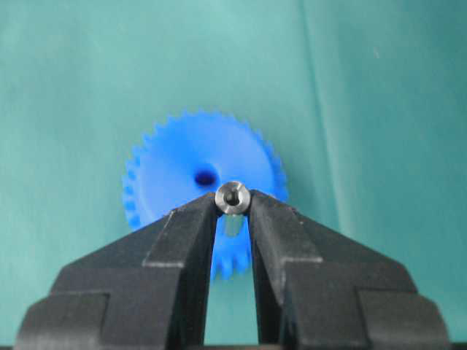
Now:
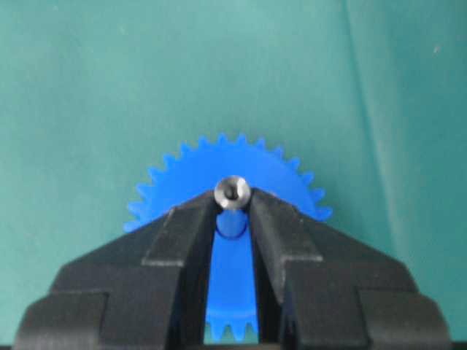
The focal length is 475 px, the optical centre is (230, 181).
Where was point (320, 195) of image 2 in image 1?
[279, 166]
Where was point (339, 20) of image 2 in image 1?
[300, 26]
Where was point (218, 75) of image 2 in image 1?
[198, 67]
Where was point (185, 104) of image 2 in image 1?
[170, 90]
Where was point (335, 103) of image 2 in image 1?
[294, 94]
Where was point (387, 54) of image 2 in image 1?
[339, 56]
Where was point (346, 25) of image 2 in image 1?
[305, 31]
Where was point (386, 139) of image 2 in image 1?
[334, 125]
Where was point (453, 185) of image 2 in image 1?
[387, 164]
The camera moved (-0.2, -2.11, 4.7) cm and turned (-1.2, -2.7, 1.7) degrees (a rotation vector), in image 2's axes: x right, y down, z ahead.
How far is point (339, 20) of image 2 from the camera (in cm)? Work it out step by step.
Match in image 1: (300, 26)
Lens distortion: small
Without the rotation = (300, 26) rotated by (1.2, 2.7, -1.7) degrees = (319, 11)
Shift in x = 319 - 339 = -20 px
Pixels from centre = 319 - 230 = 89 px
Depth = (focal length * move right - pixels from centre * move ahead) / shift = (475 * (-0.2) - 89 * 4.7) / (-20) = (-95 - 418.3) / (-20) = -513.3 / (-20) = 25.7 cm
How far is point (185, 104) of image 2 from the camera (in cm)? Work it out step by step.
Match in image 1: (170, 90)
Lens distortion: small
Without the rotation = (170, 90) rotated by (1.2, 2.7, -1.7) degrees = (190, 82)
Shift in y = 82 - 104 = -22 px
Pixels from centre = 82 - 181 = -99 px
Depth = (focal length * move down - pixels from centre * move ahead) / shift = (475 * (-2.11) - (-99) * 4.7) / (-22) = (-1002.25 - (-465.3)) / (-22) = -536.95 / (-22) = 24.4 cm
